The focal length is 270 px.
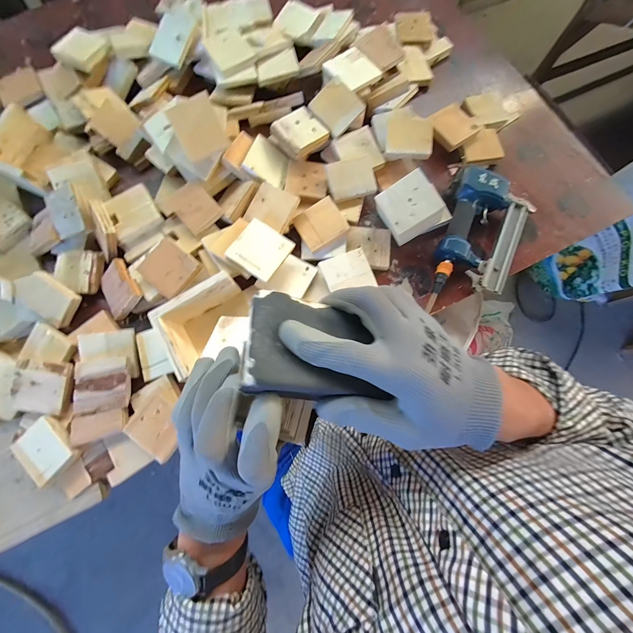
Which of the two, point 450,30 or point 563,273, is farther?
point 563,273

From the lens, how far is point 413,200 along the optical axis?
1.593 feet

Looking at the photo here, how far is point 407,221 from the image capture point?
48.9cm

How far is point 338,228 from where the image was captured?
52.1 cm

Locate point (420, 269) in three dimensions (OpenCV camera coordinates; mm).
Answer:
(212, -95, 549)

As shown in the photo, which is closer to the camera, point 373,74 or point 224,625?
point 224,625

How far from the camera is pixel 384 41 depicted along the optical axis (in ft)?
1.874

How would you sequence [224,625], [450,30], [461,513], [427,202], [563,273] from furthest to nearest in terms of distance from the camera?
1. [563,273]
2. [450,30]
3. [427,202]
4. [224,625]
5. [461,513]

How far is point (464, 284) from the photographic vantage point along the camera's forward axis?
530 mm

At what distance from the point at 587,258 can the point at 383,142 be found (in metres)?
0.905

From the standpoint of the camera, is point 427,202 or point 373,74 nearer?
point 427,202

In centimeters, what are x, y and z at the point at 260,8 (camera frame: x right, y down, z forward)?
(-12.8, -70.1, 61.2)

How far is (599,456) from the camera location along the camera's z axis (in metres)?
0.210

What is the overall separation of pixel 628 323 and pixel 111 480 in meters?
1.823

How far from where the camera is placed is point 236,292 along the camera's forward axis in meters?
0.519

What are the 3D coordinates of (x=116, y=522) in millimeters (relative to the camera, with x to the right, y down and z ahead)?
(-816, 838, 1097)

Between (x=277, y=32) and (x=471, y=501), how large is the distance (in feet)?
2.962

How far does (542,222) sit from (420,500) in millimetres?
626

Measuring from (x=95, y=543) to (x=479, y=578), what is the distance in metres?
1.468

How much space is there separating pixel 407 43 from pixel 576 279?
0.963 m

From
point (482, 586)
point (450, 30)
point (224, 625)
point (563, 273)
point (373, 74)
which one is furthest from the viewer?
point (563, 273)

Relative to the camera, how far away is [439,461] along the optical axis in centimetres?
23.8

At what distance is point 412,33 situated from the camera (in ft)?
2.017
